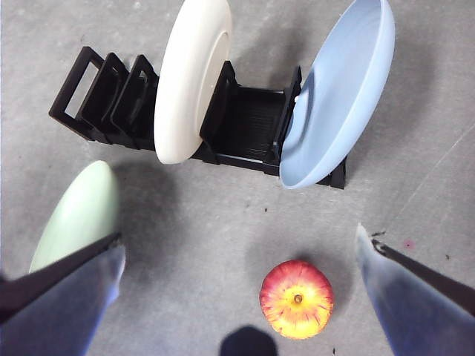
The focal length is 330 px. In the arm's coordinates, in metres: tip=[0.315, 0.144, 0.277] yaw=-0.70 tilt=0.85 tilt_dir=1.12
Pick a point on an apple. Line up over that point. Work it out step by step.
Apple: pixel (297, 299)
Where the gripper would land: (297, 296)
Gap right in the picture ≈ -0.001 m
Gap up in the picture ≈ -0.002 m
Picture right, in the arm's axes = (cos(yaw), sin(yaw)) = (cos(-0.70), sin(-0.70)) = (0.765, -0.644)
Picture up, in the arm's axes = (-sin(yaw), cos(yaw)) = (0.644, 0.765)
Move = gap right * picture right + gap up * picture up = -0.001 * (0.765, -0.644) + (-0.002) * (0.644, 0.765) = (-0.002, -0.001) m
Goal = tip + move = (0.315, 0.144) + (-0.002, -0.001) = (0.313, 0.143) m
Length of the move = sqrt((-0.002)^2 + (-0.001)^2) = 0.002 m
Lined up already (within 0.02 m)? 0.002 < 0.02, so yes
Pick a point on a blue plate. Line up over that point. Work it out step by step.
Blue plate: pixel (338, 97)
Where the gripper would land: (297, 296)
Gap right in the picture ≈ 0.056 m
Gap up in the picture ≈ 0.199 m
Picture right, in the arm's axes = (cos(yaw), sin(yaw)) = (cos(-0.70), sin(-0.70)) = (0.765, -0.644)
Picture up, in the arm's axes = (-sin(yaw), cos(yaw)) = (0.644, 0.765)
Move = gap right * picture right + gap up * picture up = 0.056 * (0.765, -0.644) + 0.199 * (0.644, 0.765) = (0.171, 0.116) m
Goal = tip + move = (0.315, 0.144) + (0.171, 0.116) = (0.486, 0.260) m
Length of the move = sqrt(0.171^2 + 0.116^2) = 0.207 m
Lined up already (within 0.02 m)? 0.207 >= 0.02, so no
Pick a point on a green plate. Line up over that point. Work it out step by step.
Green plate: pixel (78, 215)
Where the gripper would land: (297, 296)
Gap right in the picture ≈ -0.257 m
Gap up in the picture ≈ 0.095 m
Picture right, in the arm's axes = (cos(yaw), sin(yaw)) = (cos(-0.70), sin(-0.70)) = (0.765, -0.644)
Picture up, in the arm's axes = (-sin(yaw), cos(yaw)) = (0.644, 0.765)
Move = gap right * picture right + gap up * picture up = -0.257 * (0.765, -0.644) + 0.095 * (0.644, 0.765) = (-0.135, 0.238) m
Goal = tip + move = (0.315, 0.144) + (-0.135, 0.238) = (0.180, 0.382) m
Length of the move = sqrt((-0.135)^2 + 0.238^2) = 0.274 m
Lined up already (within 0.02 m)? 0.274 >= 0.02, so no
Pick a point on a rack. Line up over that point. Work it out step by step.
Rack: pixel (245, 126)
Where the gripper would land: (297, 296)
Gap right in the picture ≈ -0.063 m
Gap up in the picture ≈ 0.223 m
Picture right, in the arm's axes = (cos(yaw), sin(yaw)) = (cos(-0.70), sin(-0.70)) = (0.765, -0.644)
Picture up, in the arm's axes = (-sin(yaw), cos(yaw)) = (0.644, 0.765)
Move = gap right * picture right + gap up * picture up = -0.063 * (0.765, -0.644) + 0.223 * (0.644, 0.765) = (0.095, 0.211) m
Goal = tip + move = (0.315, 0.144) + (0.095, 0.211) = (0.410, 0.355) m
Length of the move = sqrt(0.095^2 + 0.211^2) = 0.231 m
Lined up already (within 0.02 m)? 0.231 >= 0.02, so no
